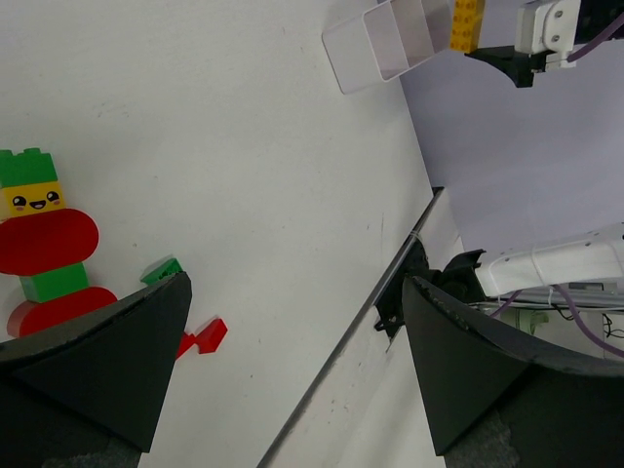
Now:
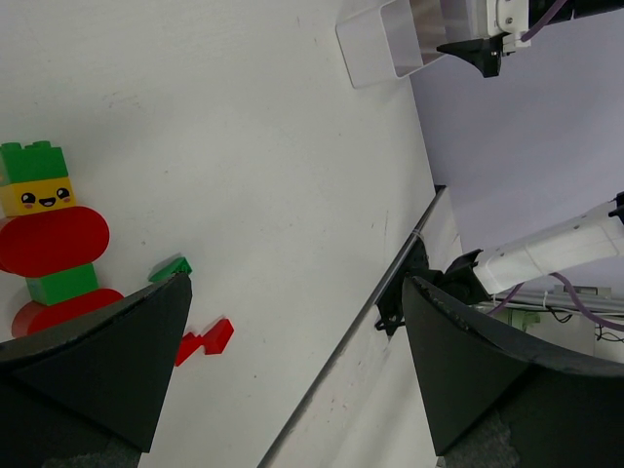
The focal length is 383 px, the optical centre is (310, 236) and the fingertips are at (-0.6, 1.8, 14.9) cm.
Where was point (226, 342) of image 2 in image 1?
[220, 341]
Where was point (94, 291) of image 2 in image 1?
[84, 289]
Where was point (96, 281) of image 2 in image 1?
[86, 280]
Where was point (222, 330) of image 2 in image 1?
[215, 329]
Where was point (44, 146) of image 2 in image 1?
[34, 153]
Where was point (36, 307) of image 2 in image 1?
[29, 305]
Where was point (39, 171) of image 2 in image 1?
[30, 175]
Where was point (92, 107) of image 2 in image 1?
[81, 117]
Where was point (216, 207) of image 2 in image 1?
[207, 210]
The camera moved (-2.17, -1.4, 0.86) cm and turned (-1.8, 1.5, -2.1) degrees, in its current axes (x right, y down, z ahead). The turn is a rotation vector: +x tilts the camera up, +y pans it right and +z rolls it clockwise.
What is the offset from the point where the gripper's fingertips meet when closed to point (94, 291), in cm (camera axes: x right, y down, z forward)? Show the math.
Match in image 1: (84, 289)
Lens distortion: small
Without the rotation = (84, 289) rotated by (1.8, -1.5, 2.1) degrees = (69, 269)
Parallax in x = 69 - 94 = -25 px
Pixels from centre = 69 - 310 = -241 px
Depth = (focal length * move right - pixels from centre * move ahead) / parallax = (383 * (-2.17) - (-241) * 0.86) / (-25) = (-831.11 - (-207.26)) / (-25) = -623.85 / (-25) = 25.0 cm
Right of the camera ≈ -14.3 cm
Down from the camera ≈ 3.6 cm
From the fingertips = (right, down, depth) - fingertips = (-14.3, 3.6, 25.0) - (-0.6, 1.8, 14.9) = (-13.7, 1.8, 10.1) cm
Would the fingertips close on that exact spot? no
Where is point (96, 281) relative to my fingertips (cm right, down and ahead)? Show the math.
Match in image 1: (86, 280)
Lens distortion: small
Without the rotation = (86, 280) rotated by (1.8, -1.5, 2.1) degrees = (72, 260)
Parallax in x = 72 - 96 = -24 px
Pixels from centre = 72 - 310 = -238 px
Depth = (focal length * move right - pixels from centre * move ahead) / parallax = (383 * (-2.17) - (-238) * 0.86) / (-24) = (-831.11 - (-204.68)) / (-24) = -626.43 / (-24) = 26.1 cm
Right of the camera ≈ -14.8 cm
Down from the camera ≈ 3.1 cm
From the fingertips = (right, down, depth) - fingertips = (-14.8, 3.1, 26.1) - (-0.6, 1.8, 14.9) = (-14.2, 1.3, 11.2) cm
Would the fingertips close on that exact spot? no
